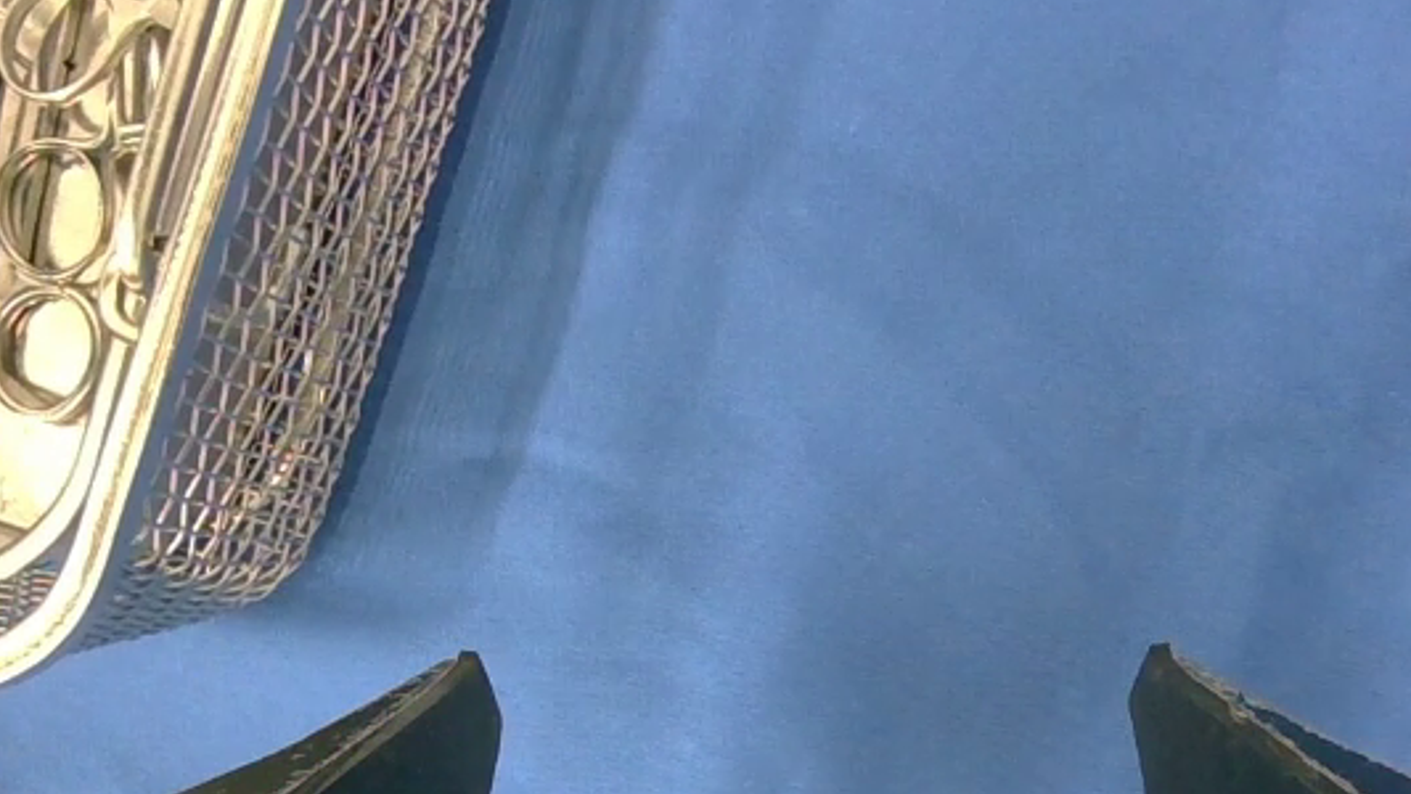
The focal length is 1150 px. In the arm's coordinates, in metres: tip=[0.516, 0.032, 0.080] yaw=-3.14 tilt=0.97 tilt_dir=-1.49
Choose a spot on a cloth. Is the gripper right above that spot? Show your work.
Cloth: pixel (1277, 292)
Going straight down, the gripper lands at: (852, 671)
Gap right in the picture ≈ 0.077 m
Gap up in the picture ≈ 0.069 m
Picture right, in the arm's axes = (cos(yaw), sin(yaw)) = (cos(-3.14), sin(-3.14)) = (-1.000, -0.002)
Picture up, in the arm's axes = (-sin(yaw), cos(yaw)) = (0.002, -1.000)
Move = gap right × picture right + gap up × picture up = 0.077 × (-1.000, -0.002) + 0.069 × (0.002, -1.000) = (-0.077, -0.069) m
Target = tip + move = (0.516, 0.032) + (-0.077, -0.069) = (0.439, -0.037) m
Length of the move = √((-0.077)² + (-0.069)²) = 0.103 m
Lined up (within 0.02 m)? 0.103 ≥ 0.02, so no
